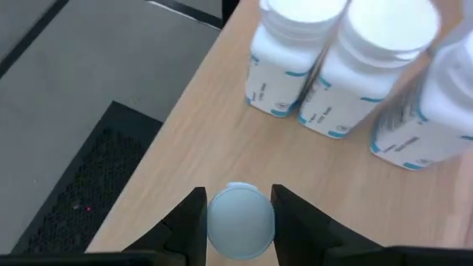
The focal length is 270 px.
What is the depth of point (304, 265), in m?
0.070
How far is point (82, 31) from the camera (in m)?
1.064
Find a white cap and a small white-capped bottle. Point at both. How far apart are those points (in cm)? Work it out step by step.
White cap: at (389, 27), depth: about 11.5 cm
Small white-capped bottle: at (297, 22), depth: about 12.2 cm
Offset in the image plane: about 3.8 cm
Depth offset = 12.2 - 11.5 = 0.7 cm
Straight-line distance = sqrt(offset in the image plane^2 + depth offset^2) = sqrt(3.8^2 + 0.7^2) = 3.9 cm
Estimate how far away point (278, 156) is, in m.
0.182
